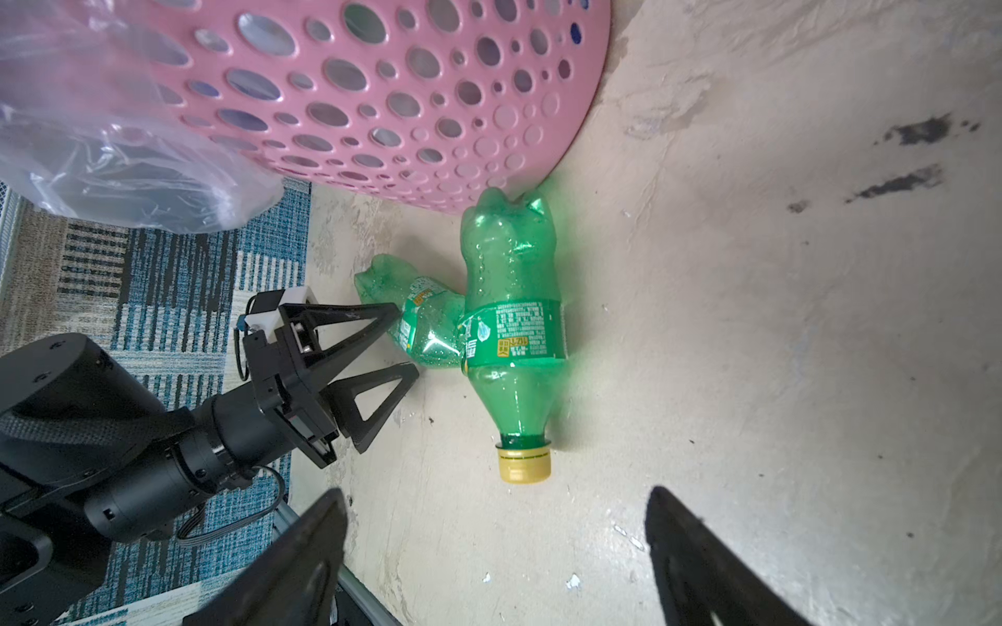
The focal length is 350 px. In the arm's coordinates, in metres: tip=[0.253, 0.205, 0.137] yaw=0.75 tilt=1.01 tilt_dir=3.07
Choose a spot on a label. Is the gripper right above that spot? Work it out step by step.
Label: pixel (509, 331)
Where the gripper would land: (670, 450)
Error right in the image ~ -0.057 m
Error up in the image ~ 0.057 m
Image right, in the arm's axes = (cos(yaw), sin(yaw)) = (cos(0.75), sin(0.75)) = (0.732, 0.682)
Image up, in the arm's axes = (-sin(yaw), cos(yaw)) = (-0.682, 0.732)
Move = error right * image right + error up * image up = -0.057 * (0.732, 0.682) + 0.057 * (-0.682, 0.732) = (-0.081, 0.003) m
Goal = tip + move = (0.253, 0.205) + (-0.081, 0.003) = (0.172, 0.208) m
Distance to move = sqrt((-0.081)**2 + 0.003**2) = 0.081 m
Lined up (within 0.02 m)? 0.081 >= 0.02, so no
